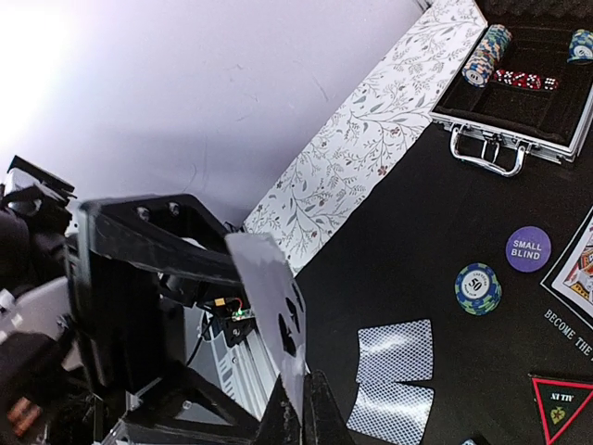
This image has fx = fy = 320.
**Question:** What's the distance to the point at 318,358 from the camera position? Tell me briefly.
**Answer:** 36.4 cm, roughly.

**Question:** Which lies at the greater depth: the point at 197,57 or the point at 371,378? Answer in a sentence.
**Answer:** The point at 197,57 is more distant.

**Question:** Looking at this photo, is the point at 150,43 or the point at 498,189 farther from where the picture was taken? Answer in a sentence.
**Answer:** The point at 150,43 is the more distant one.

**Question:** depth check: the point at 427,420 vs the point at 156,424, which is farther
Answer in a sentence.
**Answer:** The farther one is the point at 427,420.

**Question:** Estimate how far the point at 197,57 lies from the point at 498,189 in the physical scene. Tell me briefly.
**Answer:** About 55.8 cm, straight-line.

